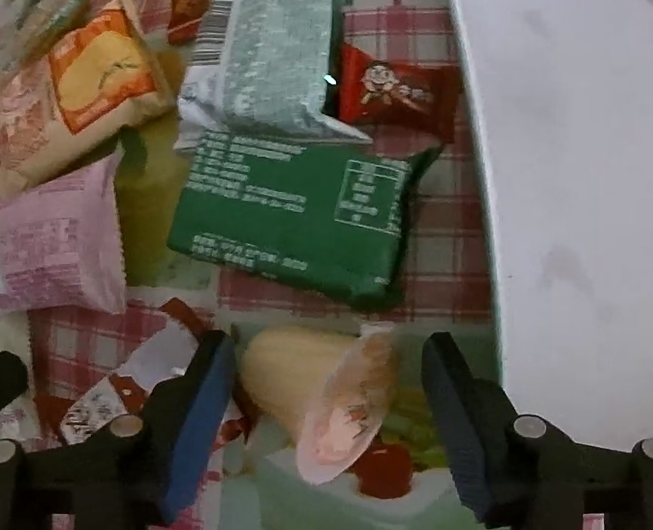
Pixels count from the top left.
Please compute the straight-line distance between the dark green packet @ (x=297, y=219) and the red candy @ (x=391, y=92). Answer: 5.2 cm
Guess how far the red candy @ (x=391, y=92) is from the lens. Answer: 13.5 cm
The pale green packet @ (x=275, y=59) or the small jelly cup @ (x=318, y=383), farther from camera? Answer: the pale green packet
How far does the camera sit from the point at (x=314, y=187)? Answer: 12.6 cm
